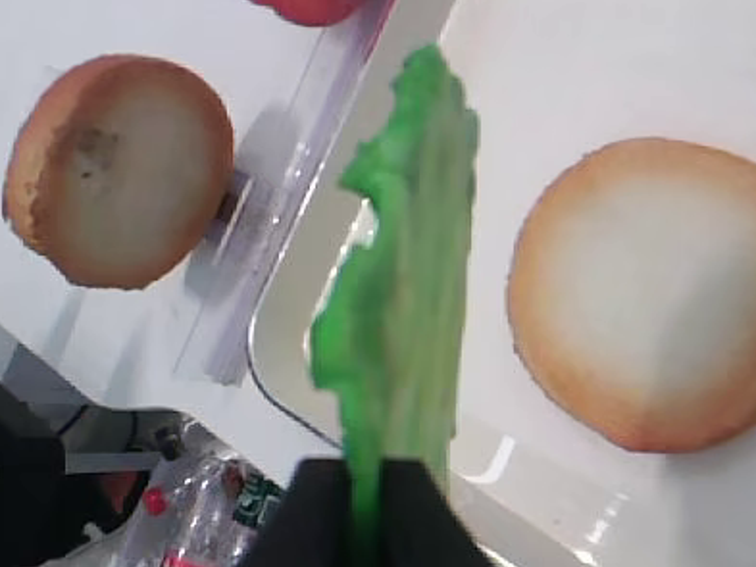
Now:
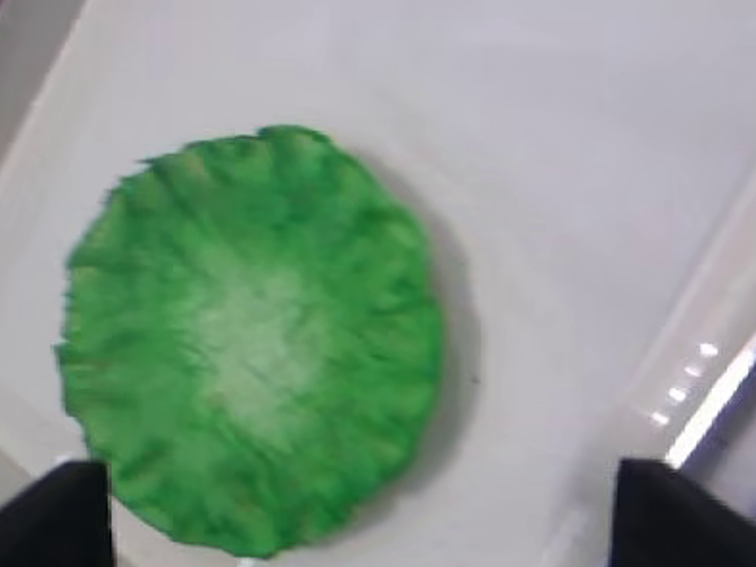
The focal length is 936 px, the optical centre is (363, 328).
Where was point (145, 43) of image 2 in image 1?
[502, 53]
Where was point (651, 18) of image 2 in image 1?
out of view
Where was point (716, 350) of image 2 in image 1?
out of view
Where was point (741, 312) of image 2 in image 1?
out of view
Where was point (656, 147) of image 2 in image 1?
out of view
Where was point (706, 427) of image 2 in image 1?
out of view
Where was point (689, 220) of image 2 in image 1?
out of view
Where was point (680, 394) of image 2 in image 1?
out of view
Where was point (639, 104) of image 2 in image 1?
out of view
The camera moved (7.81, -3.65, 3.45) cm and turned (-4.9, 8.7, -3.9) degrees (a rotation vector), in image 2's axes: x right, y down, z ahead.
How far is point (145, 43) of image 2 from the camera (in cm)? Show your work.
In image 1: (502, 53)
Lens distortion: small
Without the rotation = (502, 53) rotated by (4.9, -8.7, 3.9) degrees = (382, -27)
Shift in x = 382 - 145 = 237 px
Pixels from centre = 382 - 363 = 19 px
Depth = (focal length * move right - pixels from centre * move ahead) / shift = (936 * 7.81 - 19 * 3.45) / 237 = (7310.16 - 65.55) / 237 = 7244.61 / 237 = 30.6 cm
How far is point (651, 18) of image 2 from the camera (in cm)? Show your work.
In image 1: out of view, so can't triangulate
Depth by eye ≈ 24.3 cm
